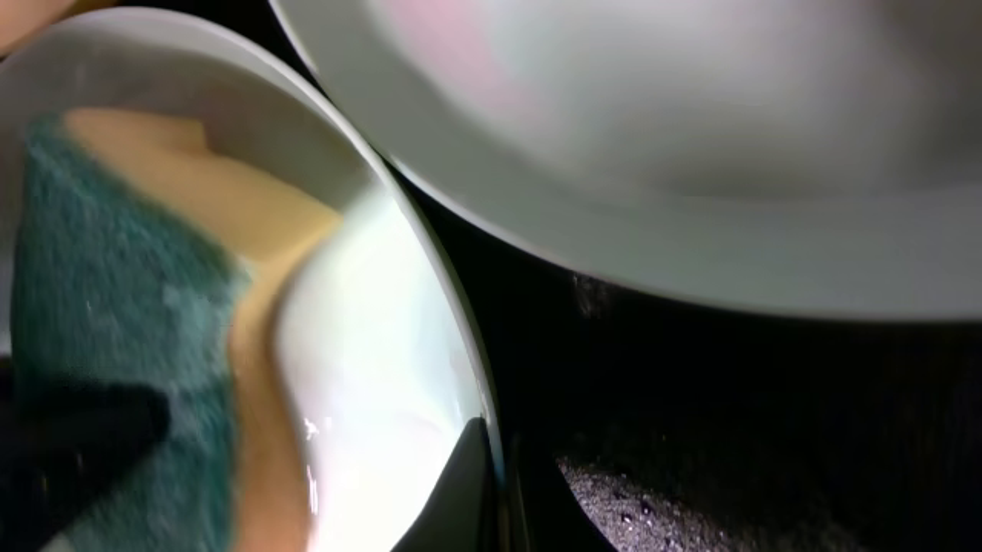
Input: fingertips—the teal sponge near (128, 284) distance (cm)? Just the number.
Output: 9
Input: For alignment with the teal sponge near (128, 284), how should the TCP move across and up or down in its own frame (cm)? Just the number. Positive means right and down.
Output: [-8, -2]
